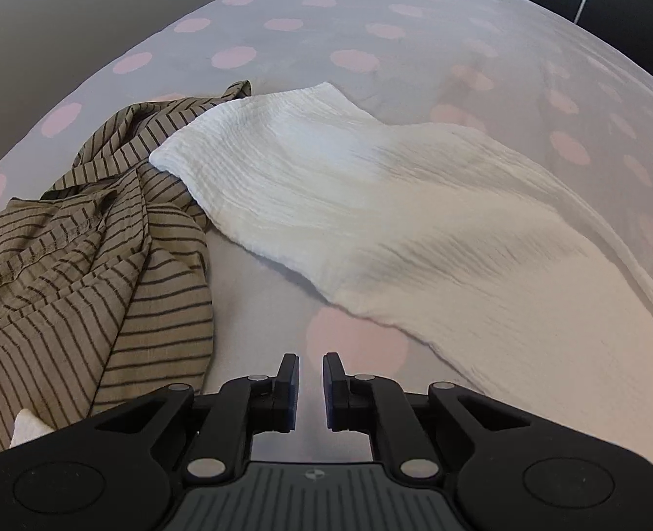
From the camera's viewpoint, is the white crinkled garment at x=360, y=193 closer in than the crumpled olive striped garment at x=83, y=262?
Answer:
No.
